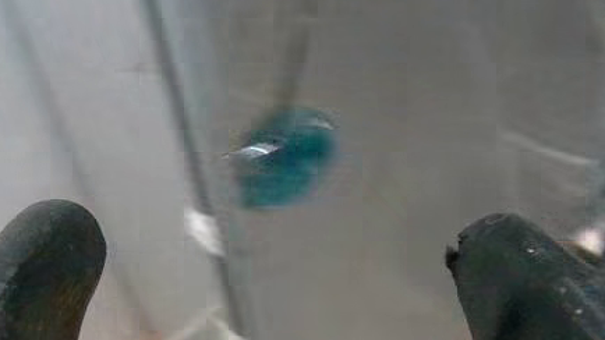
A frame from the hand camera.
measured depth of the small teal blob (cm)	34.8
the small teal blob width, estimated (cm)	7.5
